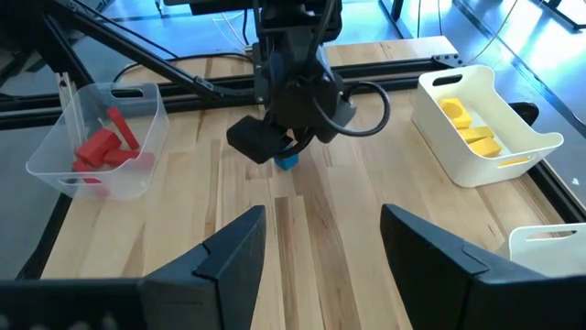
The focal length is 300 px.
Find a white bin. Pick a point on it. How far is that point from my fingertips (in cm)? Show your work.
Where the fingertips would meet: at (327, 216), depth: about 10.9 cm
White bin: at (472, 170), depth: about 42.5 cm
Forward = object depth - fingertip depth = 42.5 - 10.9 = 31.6 cm
Right of the fingertips: about 24.0 cm
Down from the fingertips: about -1.2 cm
Distance = sqrt(forward^2 + right^2 + down^2) = sqrt(31.6^2 + 24.0^2 + (-1.2)^2) = 39.7 cm
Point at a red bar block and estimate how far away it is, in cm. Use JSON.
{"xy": [116, 156], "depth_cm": 49.3}
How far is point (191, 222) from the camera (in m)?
0.434
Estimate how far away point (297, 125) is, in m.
0.300
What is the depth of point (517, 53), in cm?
232.0
